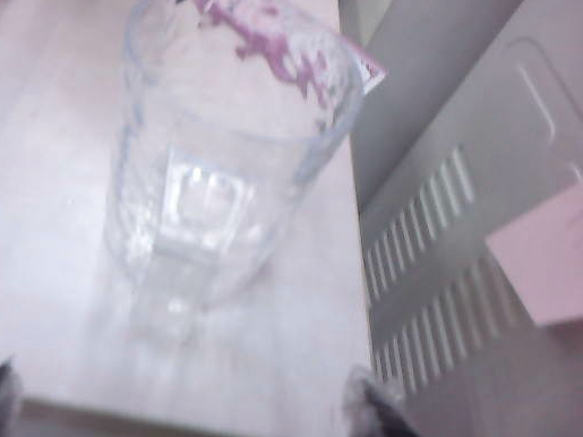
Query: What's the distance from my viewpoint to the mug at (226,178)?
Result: 14.8 cm.
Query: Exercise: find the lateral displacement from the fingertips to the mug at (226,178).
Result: 0.8 cm to the right.
